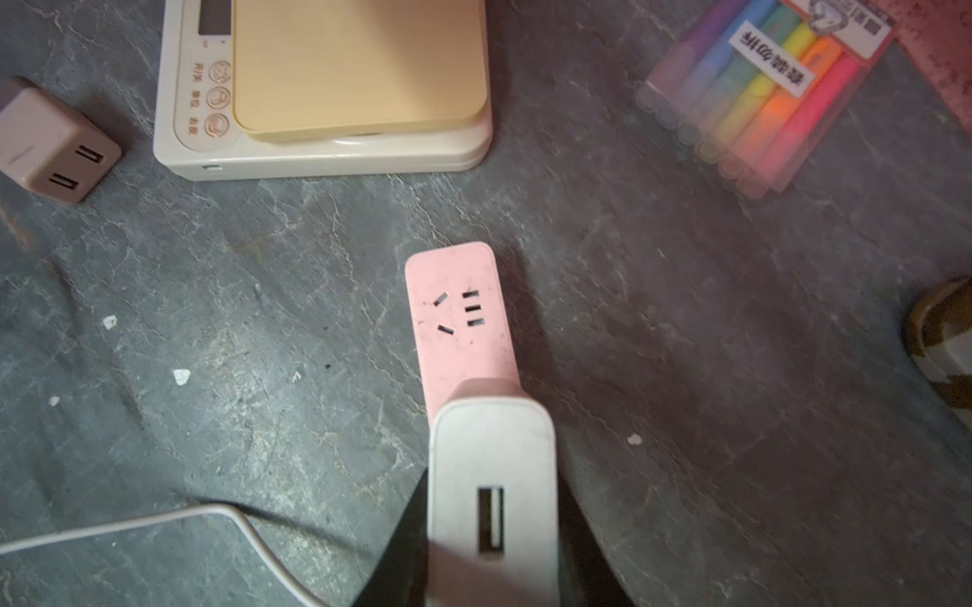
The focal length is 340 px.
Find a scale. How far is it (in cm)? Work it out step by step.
Location: (366, 97)
Edge pixels: (158, 90), (488, 90)
Apparent size = 488 - 158 = 330 px
True size: about 17.5 cm
Distance from the camera = focal length * true size / apparent size = 340 * 17.5 / 330 = 18.0 cm
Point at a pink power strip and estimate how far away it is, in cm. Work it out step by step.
Location: (460, 325)
Edge pixels: (415, 340), (507, 323)
Apparent size = sqrt((507 - 415)^2 + (340 - 323)^2) = 94 px
True size: about 4.4 cm
Distance from the camera = focal length * true size / apparent size = 340 * 4.4 / 94 = 15.9 cm
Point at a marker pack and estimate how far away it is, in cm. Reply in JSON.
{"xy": [751, 87], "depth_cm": 19.8}
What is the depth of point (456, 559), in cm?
6.6
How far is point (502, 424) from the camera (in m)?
0.070
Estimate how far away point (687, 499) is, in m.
0.179
